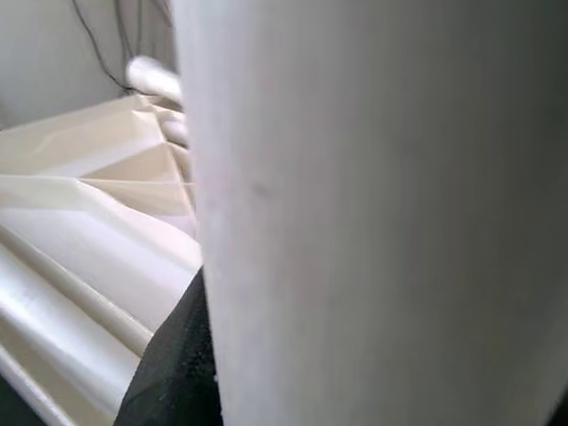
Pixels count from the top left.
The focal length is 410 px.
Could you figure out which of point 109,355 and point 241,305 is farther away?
point 109,355

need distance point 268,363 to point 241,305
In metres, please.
~0.010 m

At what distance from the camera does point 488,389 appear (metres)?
~0.061 m

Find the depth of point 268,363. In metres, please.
~0.062 m

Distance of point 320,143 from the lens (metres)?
~0.049 m

